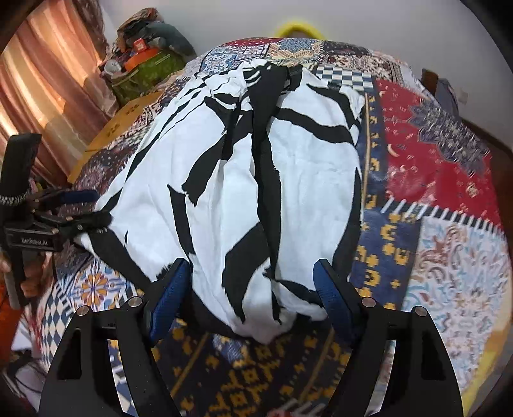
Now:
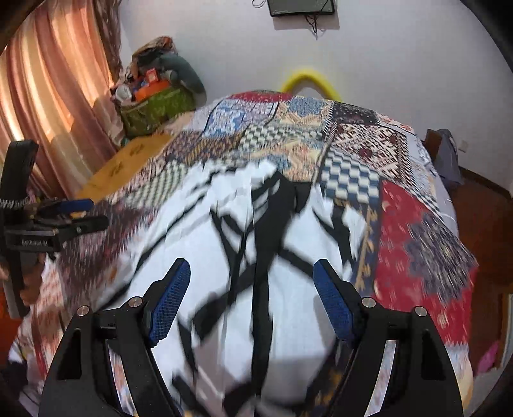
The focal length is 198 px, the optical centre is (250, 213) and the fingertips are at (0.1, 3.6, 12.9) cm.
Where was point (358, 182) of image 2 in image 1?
[352, 79]
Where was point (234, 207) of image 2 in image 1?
[228, 87]
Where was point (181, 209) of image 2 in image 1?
[175, 110]
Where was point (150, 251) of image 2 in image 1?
[144, 153]
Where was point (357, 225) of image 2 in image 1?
[356, 98]
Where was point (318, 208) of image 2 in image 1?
[313, 81]
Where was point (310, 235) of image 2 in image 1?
[308, 101]
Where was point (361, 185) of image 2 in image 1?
[355, 80]
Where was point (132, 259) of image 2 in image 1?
[125, 170]
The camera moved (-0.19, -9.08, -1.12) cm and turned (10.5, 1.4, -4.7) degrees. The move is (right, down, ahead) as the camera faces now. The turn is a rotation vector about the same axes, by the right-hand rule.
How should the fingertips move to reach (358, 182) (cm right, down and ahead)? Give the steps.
Same point in image 1: (352, 79)
Lens distortion: too large to triangulate
Depth ≈ 24.2 cm
Right of the camera ≈ 14.9 cm
Down from the camera ≈ -4.2 cm
Offset = (right, down, depth) - fingertips = (14.9, -4.2, 24.2) - (0.1, 3.6, 12.9) = (14.8, -7.8, 11.3) cm
Would the fingertips close on that exact spot? no
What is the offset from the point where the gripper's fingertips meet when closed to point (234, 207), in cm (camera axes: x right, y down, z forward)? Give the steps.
Same point in image 1: (228, 87)
Lens distortion: too large to triangulate
Depth ≈ 20.6 cm
Right of the camera = (x - centre x) * depth / focal length = (234 - 250) * 20.6 / 198 = -1.7 cm
Down from the camera = (y - centre y) * depth / focal length = (207 - 213) * 20.6 / 198 = -0.6 cm
Offset = (right, down, depth) - fingertips = (-1.7, -0.6, 20.6) - (0.1, 3.6, 12.9) = (-1.8, -4.2, 7.7) cm
Would the fingertips close on that exact spot? no
